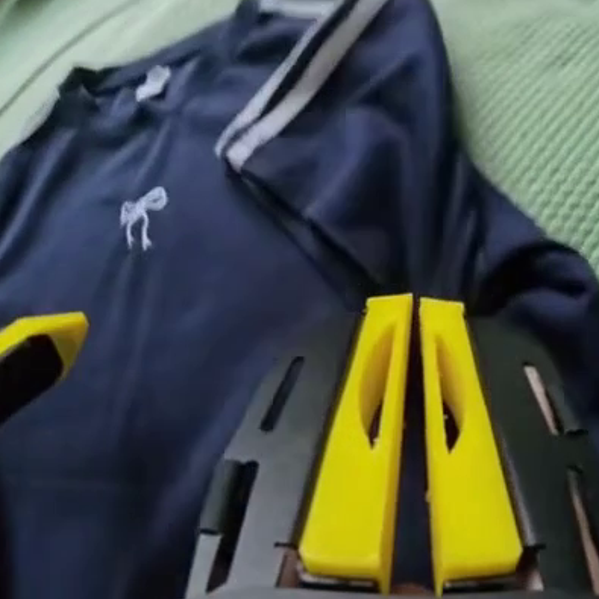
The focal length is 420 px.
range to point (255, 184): 24.5cm
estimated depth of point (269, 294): 22.0cm
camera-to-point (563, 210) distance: 17.0cm
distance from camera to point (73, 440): 25.2cm
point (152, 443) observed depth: 22.5cm
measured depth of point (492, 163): 19.1cm
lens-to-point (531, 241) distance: 14.7cm
